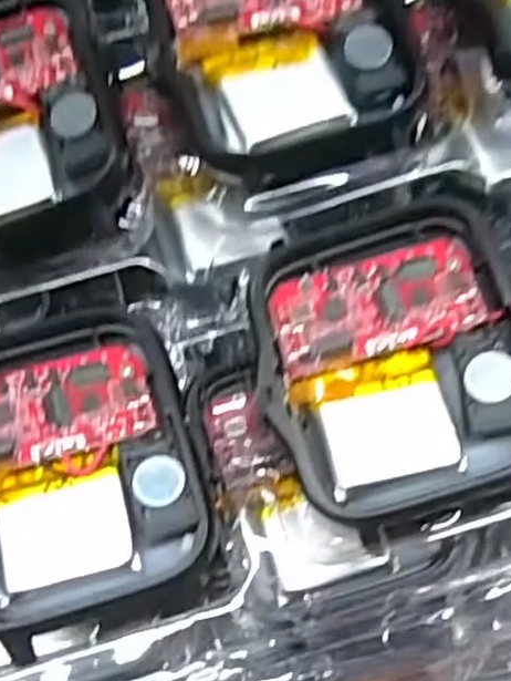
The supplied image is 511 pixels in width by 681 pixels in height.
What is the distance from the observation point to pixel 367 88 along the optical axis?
12.4cm

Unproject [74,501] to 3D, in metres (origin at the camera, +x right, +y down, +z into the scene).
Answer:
(-0.028, 0.026, 0.117)

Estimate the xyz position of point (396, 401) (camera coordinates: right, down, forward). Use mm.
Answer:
(20, 9, 107)

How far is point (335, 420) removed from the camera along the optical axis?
4.15 inches

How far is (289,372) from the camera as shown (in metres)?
0.11

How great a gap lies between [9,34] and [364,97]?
2.25 inches

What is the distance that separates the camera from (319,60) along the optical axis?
12.8 cm

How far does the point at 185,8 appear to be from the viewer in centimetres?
13.0

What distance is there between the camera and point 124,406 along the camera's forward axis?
11.1 cm

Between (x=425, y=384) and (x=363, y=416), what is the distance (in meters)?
0.01

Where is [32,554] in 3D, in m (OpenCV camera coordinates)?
(-0.032, 0.031, 0.107)

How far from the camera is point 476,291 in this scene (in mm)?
110

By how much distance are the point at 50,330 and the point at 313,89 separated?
0.182 feet

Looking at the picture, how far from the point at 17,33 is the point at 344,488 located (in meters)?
0.09

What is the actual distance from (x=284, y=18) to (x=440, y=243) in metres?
0.04

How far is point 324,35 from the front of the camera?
0.13 m

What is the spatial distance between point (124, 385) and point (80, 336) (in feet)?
0.04

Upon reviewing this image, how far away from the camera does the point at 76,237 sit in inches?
4.64
